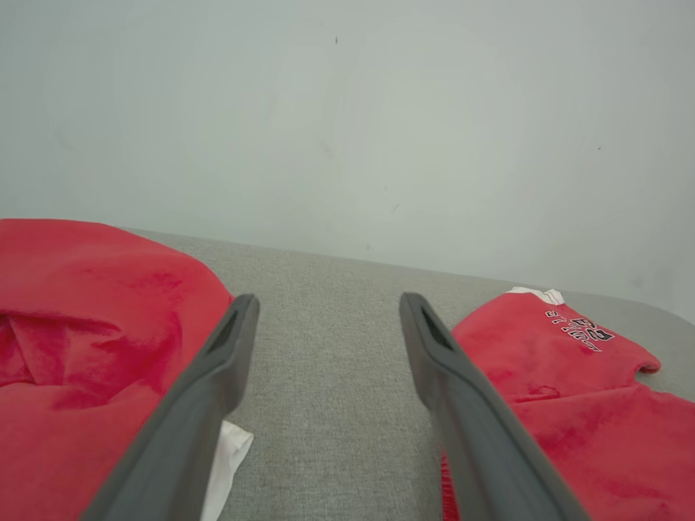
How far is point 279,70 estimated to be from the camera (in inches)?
19.79

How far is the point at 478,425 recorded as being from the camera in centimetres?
6.7

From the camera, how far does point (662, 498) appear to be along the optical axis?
8.33 inches

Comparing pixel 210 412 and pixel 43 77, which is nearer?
pixel 210 412

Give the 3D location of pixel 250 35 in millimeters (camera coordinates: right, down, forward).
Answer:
(-133, -311, 471)

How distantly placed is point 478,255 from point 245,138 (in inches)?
20.34

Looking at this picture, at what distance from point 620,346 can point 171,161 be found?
59.9cm

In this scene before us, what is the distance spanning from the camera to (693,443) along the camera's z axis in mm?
252

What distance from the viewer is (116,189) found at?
0.526 meters

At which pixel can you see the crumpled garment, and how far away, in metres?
[60,303], 0.151 metres

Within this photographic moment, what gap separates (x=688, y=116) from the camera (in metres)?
0.699

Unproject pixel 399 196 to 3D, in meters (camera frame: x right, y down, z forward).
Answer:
(0.093, -0.115, 0.653)

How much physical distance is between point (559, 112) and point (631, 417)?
557mm

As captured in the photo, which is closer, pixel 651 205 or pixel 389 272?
pixel 389 272

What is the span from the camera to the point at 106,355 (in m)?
0.150

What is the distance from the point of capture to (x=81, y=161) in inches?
19.37

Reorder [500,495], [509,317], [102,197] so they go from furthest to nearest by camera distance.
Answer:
[102,197], [509,317], [500,495]

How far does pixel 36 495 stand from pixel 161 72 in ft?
1.709
